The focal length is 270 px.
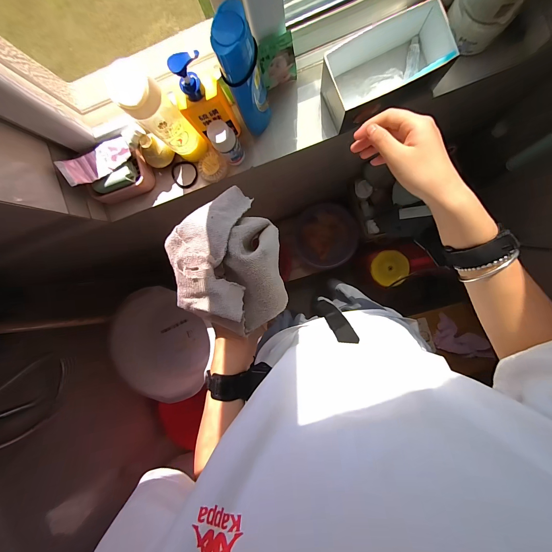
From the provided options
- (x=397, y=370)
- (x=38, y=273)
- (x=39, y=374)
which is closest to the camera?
(x=397, y=370)

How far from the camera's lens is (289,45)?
0.42m

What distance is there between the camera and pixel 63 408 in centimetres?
83.2

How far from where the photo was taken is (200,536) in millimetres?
190

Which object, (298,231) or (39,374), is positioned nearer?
(39,374)

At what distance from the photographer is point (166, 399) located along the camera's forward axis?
3.266 feet

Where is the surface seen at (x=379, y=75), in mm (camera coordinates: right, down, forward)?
(177, -343, 462)

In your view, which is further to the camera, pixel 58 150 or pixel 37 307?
pixel 37 307

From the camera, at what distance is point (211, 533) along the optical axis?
0.641ft

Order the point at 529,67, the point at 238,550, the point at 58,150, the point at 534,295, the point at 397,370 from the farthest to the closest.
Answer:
1. the point at 529,67
2. the point at 58,150
3. the point at 397,370
4. the point at 534,295
5. the point at 238,550

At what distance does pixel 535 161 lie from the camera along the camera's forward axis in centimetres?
63.5

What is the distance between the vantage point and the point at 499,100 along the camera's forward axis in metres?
0.68

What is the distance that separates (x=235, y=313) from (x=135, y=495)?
0.22 metres

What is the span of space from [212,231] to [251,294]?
3.70 inches

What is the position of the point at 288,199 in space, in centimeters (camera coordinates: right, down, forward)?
(5.1, -30.1, 105.8)

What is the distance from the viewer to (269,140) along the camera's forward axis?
0.54 meters

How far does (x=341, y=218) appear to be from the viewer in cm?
108.5

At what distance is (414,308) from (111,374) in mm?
1179

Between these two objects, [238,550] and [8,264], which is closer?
[238,550]

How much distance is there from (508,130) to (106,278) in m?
1.43

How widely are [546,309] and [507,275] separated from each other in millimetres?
55

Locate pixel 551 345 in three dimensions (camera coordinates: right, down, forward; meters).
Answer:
(0.255, 0.065, 0.250)

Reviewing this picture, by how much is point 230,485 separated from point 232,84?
0.46 meters
